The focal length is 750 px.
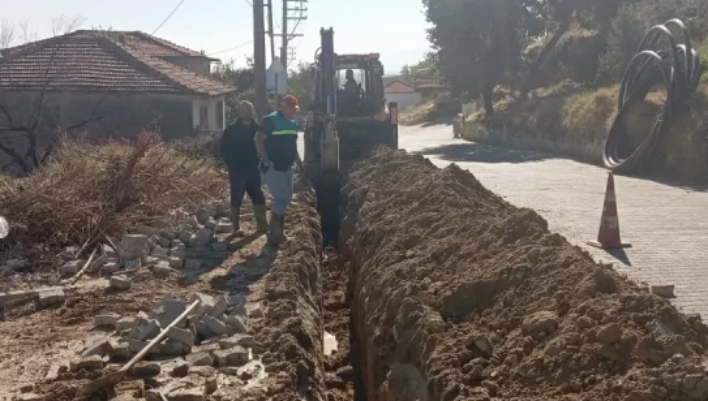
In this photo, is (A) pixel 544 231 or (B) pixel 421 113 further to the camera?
(B) pixel 421 113

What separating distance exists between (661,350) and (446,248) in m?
3.32

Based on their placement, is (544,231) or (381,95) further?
(381,95)

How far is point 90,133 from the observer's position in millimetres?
19636

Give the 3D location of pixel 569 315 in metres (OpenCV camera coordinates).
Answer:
(1.23, 0.66, 4.32)

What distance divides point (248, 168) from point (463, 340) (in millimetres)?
4838

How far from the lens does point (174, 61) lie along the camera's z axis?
1304 inches

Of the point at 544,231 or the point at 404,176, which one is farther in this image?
the point at 404,176

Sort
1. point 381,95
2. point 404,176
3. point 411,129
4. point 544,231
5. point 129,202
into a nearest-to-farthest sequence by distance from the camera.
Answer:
point 544,231
point 129,202
point 404,176
point 381,95
point 411,129

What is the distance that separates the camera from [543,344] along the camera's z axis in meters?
4.26

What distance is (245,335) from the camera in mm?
5613

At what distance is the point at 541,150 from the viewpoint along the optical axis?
26.4m

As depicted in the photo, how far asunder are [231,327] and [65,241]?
379 cm

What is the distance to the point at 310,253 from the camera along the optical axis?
8747mm

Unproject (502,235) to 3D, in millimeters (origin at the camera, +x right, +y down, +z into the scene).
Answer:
(1275, 295, 6465)

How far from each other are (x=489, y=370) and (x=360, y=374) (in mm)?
3202

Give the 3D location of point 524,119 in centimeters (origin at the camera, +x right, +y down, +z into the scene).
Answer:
(654, -312, 2870)

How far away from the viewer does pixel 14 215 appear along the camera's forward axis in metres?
8.64

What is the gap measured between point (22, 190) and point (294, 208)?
3.97m

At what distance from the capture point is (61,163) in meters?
10.7

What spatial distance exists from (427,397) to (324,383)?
5.35 ft

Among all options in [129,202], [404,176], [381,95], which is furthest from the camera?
[381,95]

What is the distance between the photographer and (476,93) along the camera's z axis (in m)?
38.6
